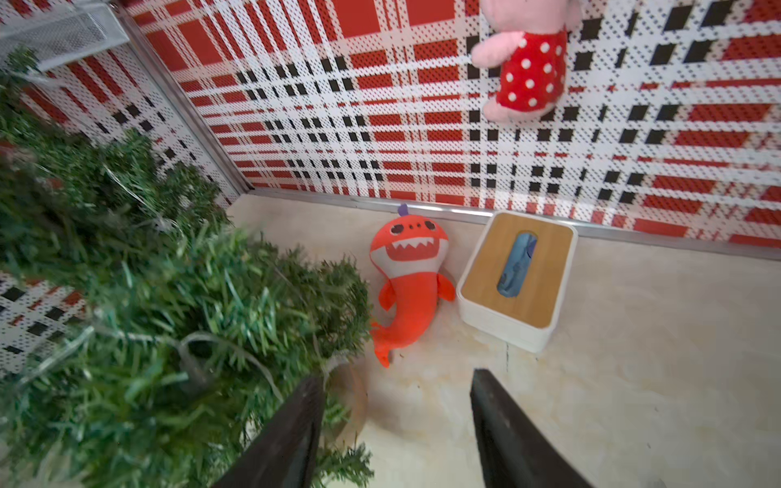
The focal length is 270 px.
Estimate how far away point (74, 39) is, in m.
0.474
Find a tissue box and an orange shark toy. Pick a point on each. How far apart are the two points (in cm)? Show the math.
Tissue box: pixel (519, 279), depth ≈ 37.7 cm
Orange shark toy: pixel (409, 279), depth ≈ 40.0 cm
Offset across the image ≈ 15.0 cm
Depth offset = 40.0 - 37.7 = 2.3 cm
Straight-line distance = √(offset across the image² + depth offset²) = √(15.0² + 2.3²) = 15.2 cm
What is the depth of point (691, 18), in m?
0.292
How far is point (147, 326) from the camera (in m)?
0.146
